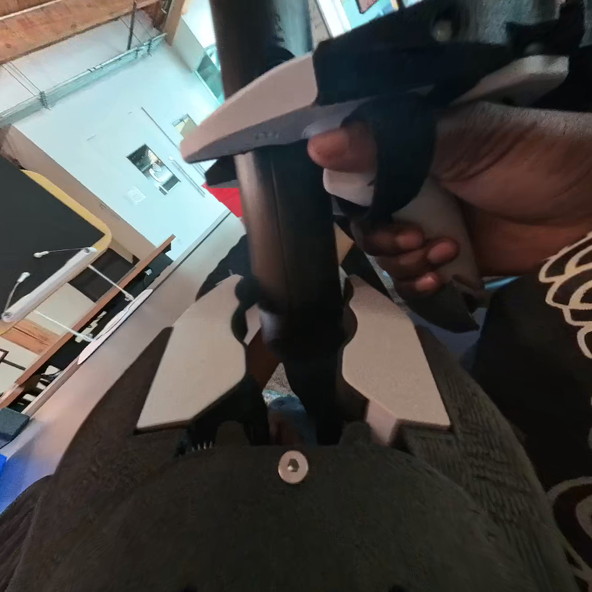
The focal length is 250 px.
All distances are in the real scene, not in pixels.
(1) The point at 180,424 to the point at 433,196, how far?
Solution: Around 125 millimeters
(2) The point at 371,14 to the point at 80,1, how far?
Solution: Around 4234 millimeters
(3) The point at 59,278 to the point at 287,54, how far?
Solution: Around 694 millimeters
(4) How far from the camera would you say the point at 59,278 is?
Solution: Around 552 millimeters
